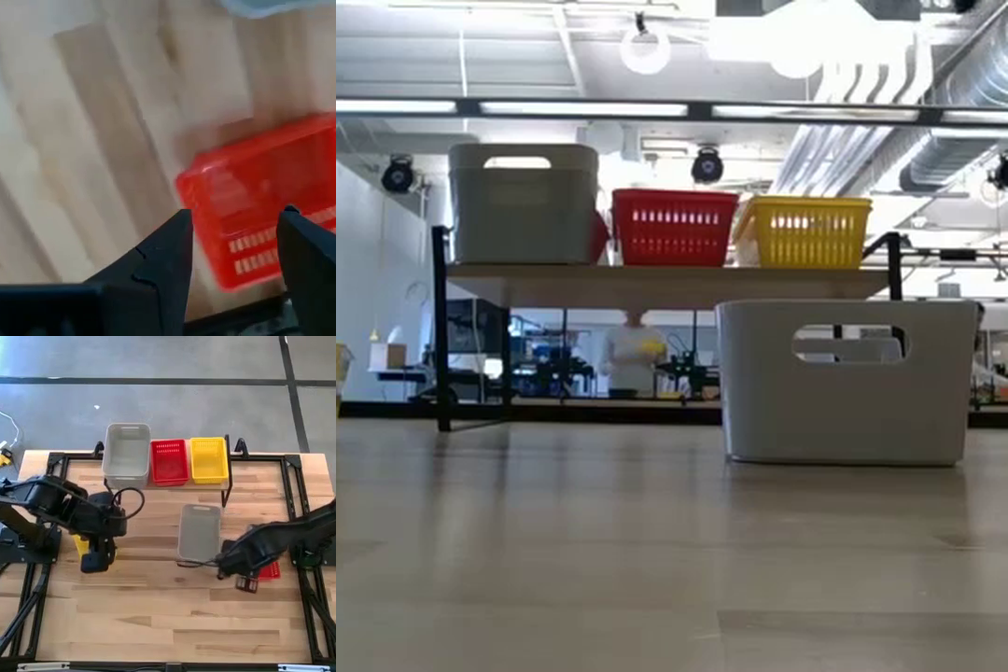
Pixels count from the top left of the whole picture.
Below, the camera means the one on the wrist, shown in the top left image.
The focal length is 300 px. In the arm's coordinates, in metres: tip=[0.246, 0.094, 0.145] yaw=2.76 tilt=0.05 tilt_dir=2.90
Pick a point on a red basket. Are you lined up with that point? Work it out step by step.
Red basket: at (291, 190)
Spot straight below the gripper: (210, 127)
Gap right in the picture ≈ 0.077 m
Gap up in the picture ≈ -0.062 m
Picture right, in the arm's axes = (cos(yaw), sin(yaw)) = (cos(2.76), sin(2.76)) = (-0.928, 0.372)
Picture up, in the arm's axes = (-sin(yaw), cos(yaw)) = (-0.372, -0.928)
Move = gap right × picture right + gap up × picture up = 0.077 × (-0.928, 0.372) + (-0.062) × (-0.372, -0.928) = (-0.048, 0.086) m
Target = tip + move = (0.246, 0.094) + (-0.048, 0.086) = (0.198, 0.180) m
Length of the move = √((-0.048)² + 0.086²) = 0.098 m
Lined up (within 0.02 m)? 0.098 ≥ 0.02, so no
